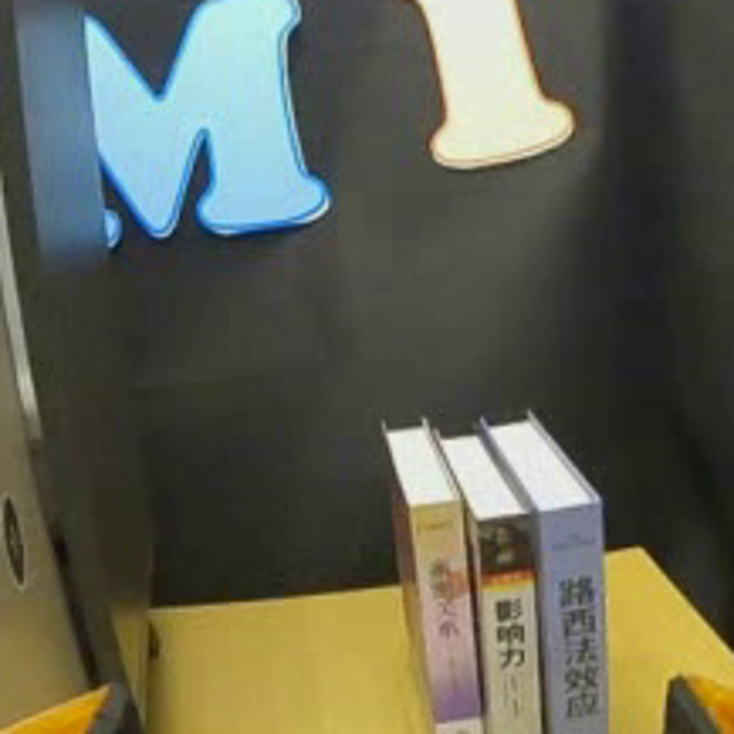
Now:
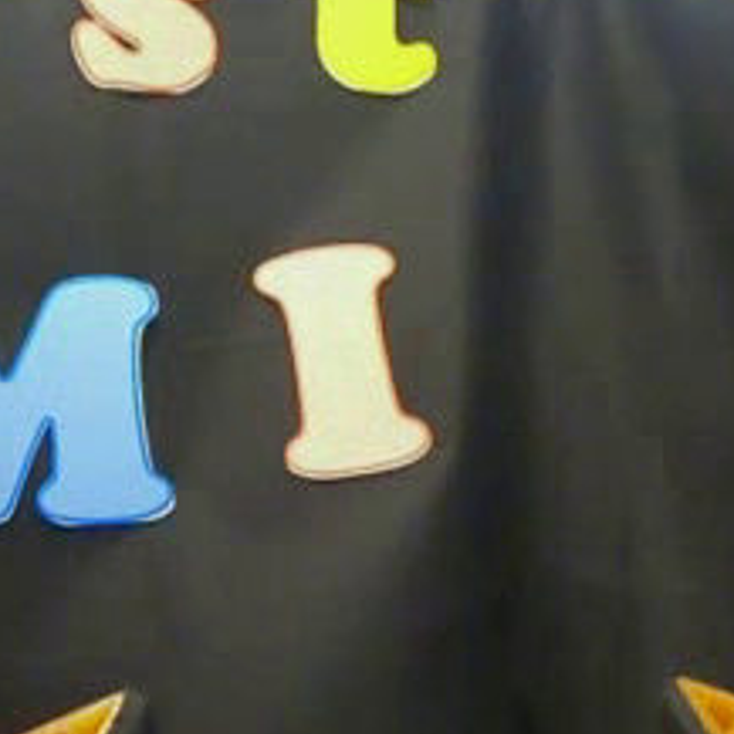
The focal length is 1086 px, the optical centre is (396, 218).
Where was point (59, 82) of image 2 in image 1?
out of view
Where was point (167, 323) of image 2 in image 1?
[310, 29]
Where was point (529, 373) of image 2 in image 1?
[666, 56]
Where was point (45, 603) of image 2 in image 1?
[205, 315]
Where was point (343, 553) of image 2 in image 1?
[493, 239]
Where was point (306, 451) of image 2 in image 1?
[452, 142]
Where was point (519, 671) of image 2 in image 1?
[669, 361]
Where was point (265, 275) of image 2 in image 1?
out of view
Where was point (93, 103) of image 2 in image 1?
out of view
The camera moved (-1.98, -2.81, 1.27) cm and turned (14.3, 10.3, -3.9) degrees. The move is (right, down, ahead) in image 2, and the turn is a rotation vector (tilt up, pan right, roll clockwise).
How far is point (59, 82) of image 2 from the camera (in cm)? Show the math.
Match in image 1: out of view, so can't triangulate
Depth by eye ~ 41.1 cm
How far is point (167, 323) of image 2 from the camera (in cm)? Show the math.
Match in image 1: (310, 29)
Lens distortion: too large to triangulate
Depth by eye ~ 39.6 cm
